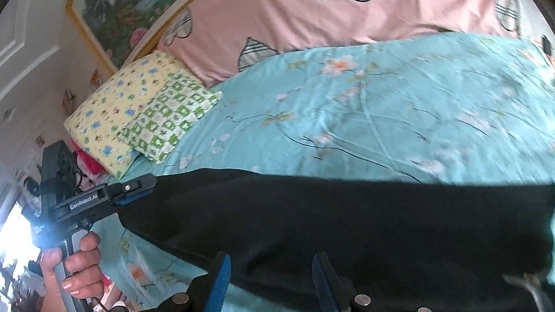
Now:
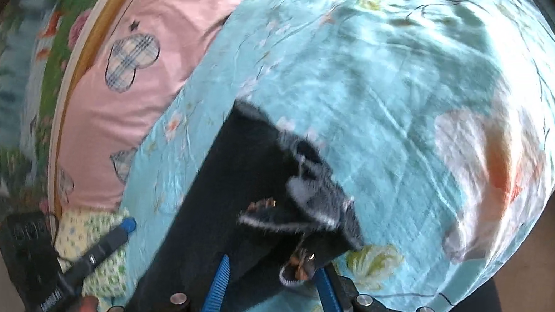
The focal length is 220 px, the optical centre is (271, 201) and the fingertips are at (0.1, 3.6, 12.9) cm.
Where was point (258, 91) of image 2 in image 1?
[493, 141]
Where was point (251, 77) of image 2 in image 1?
[481, 117]
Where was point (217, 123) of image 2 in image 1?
[426, 117]
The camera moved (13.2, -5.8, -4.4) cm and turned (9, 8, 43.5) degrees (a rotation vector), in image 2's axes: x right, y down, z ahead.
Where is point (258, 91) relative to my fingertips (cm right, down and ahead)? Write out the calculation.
Match in image 1: (493, 141)
Lens distortion: too large to triangulate
Depth by eye ≈ 22.9 cm
Right of the camera ≈ -1.4 cm
Down from the camera ≈ -12.6 cm
Offset = (right, down, depth) - fingertips = (-1.4, -12.6, 22.9) - (0.1, 3.6, 12.9) = (-1.5, -16.2, 10.0) cm
Between the fingers? no
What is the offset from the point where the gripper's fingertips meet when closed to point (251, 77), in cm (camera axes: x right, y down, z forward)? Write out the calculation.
Match in image 1: (481, 117)
Lens distortion: too large to triangulate
Depth by eye ≈ 25.9 cm
Right of the camera ≈ -2.5 cm
Down from the camera ≈ -16.5 cm
Offset = (right, down, depth) - fingertips = (-2.5, -16.5, 25.9) - (0.1, 3.6, 12.9) = (-2.6, -20.1, 13.0) cm
Between the fingers? no
